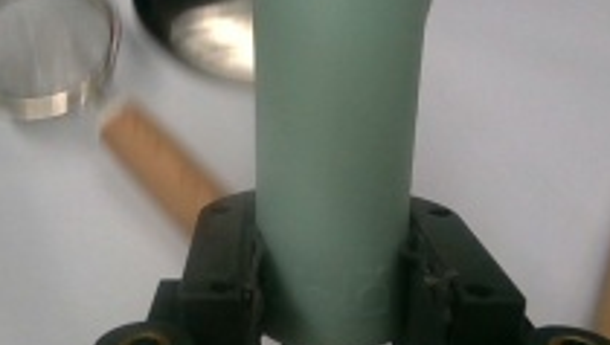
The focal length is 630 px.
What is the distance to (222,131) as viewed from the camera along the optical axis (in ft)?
0.895

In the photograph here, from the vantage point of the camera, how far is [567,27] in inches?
12.14

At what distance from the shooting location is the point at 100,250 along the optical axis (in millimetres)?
240

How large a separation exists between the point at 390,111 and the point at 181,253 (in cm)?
17.0

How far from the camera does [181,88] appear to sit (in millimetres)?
286

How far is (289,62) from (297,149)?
0.011m

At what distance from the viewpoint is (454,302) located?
7.6 centimetres

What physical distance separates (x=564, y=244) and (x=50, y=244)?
19.9 cm

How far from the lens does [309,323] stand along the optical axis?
9.1cm

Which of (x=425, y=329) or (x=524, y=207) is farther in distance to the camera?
(x=524, y=207)

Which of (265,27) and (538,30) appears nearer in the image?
(265,27)

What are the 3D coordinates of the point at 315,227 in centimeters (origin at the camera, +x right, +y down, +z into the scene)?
(0.1, 0.8, 8.7)

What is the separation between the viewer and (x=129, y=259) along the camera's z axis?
9.38 inches

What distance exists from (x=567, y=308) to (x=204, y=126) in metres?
0.161

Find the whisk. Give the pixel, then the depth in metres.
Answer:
(341, 102), 0.083 metres

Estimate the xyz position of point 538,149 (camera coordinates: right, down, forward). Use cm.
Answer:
(9.6, -0.9, 27.0)

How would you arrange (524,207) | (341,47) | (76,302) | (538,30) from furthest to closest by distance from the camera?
(538,30) → (524,207) → (76,302) → (341,47)

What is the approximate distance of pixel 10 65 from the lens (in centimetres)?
27.4
